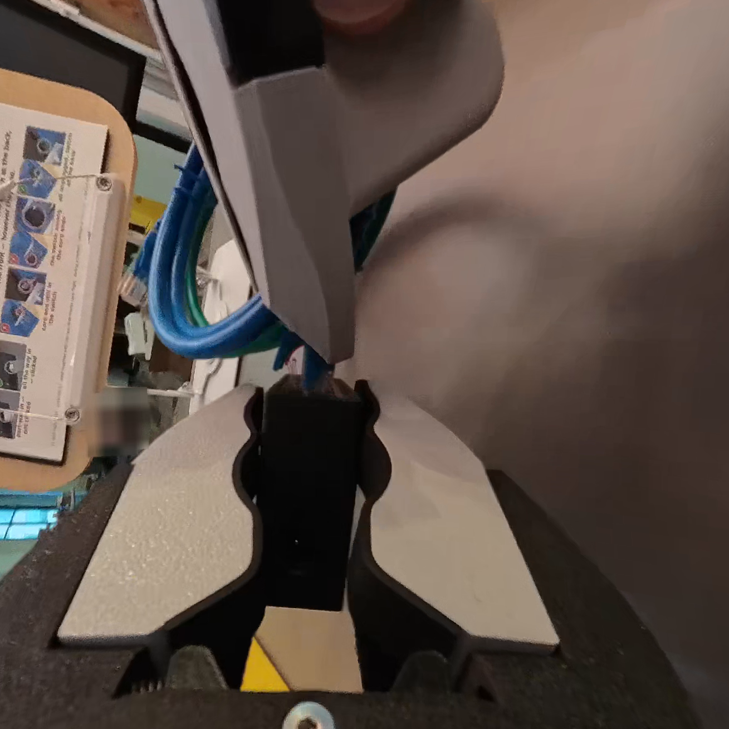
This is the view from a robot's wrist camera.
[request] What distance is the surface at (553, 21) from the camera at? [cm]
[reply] 20.4 cm
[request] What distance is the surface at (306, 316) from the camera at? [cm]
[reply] 9.7 cm
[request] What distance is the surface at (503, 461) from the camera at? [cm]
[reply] 17.6 cm
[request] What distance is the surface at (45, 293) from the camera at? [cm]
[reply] 35.6 cm
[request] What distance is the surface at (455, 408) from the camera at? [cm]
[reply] 20.1 cm
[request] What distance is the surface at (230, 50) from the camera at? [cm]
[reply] 6.8 cm
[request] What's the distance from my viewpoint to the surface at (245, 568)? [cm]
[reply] 6.6 cm
